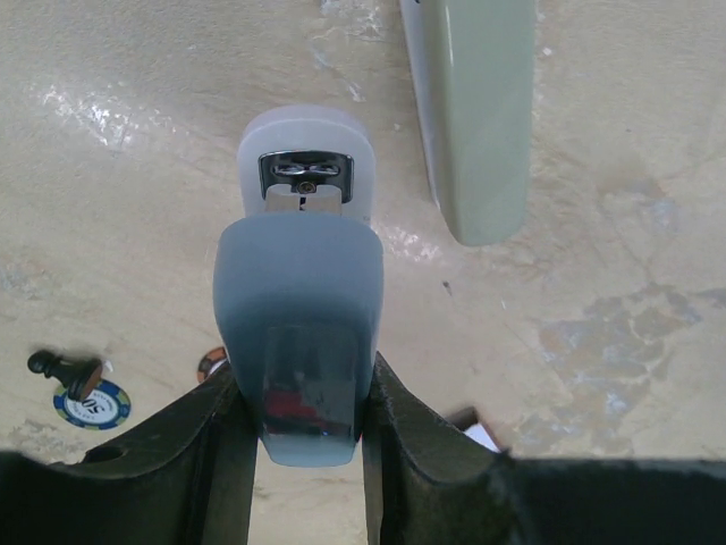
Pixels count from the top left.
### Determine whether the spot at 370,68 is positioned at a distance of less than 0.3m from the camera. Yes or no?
Yes

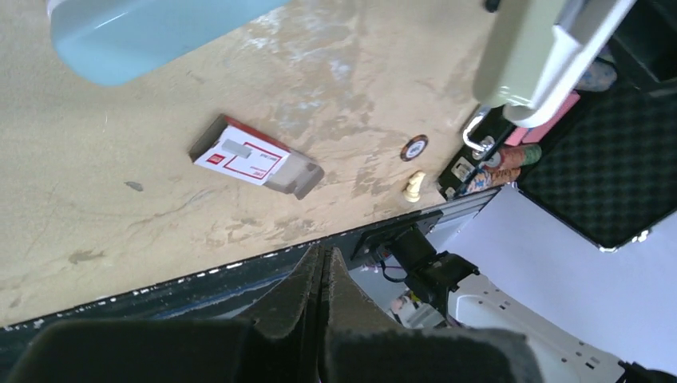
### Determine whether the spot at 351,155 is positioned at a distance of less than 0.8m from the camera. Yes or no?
Yes

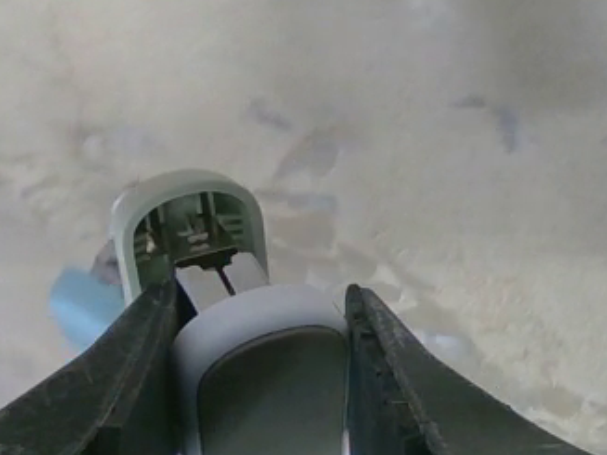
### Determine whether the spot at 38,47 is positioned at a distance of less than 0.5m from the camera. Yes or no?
Yes

